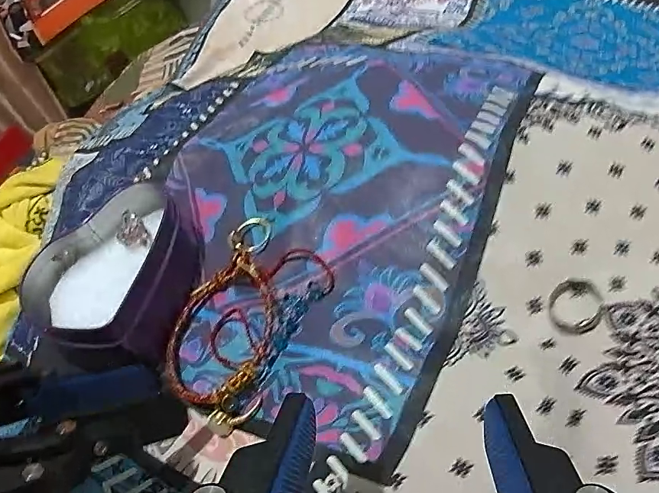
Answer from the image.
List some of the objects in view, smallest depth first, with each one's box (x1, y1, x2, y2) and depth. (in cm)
1. silver ring: [115, 210, 152, 249], 20.7 cm
2. silver ring: [229, 217, 272, 255], 22.9 cm

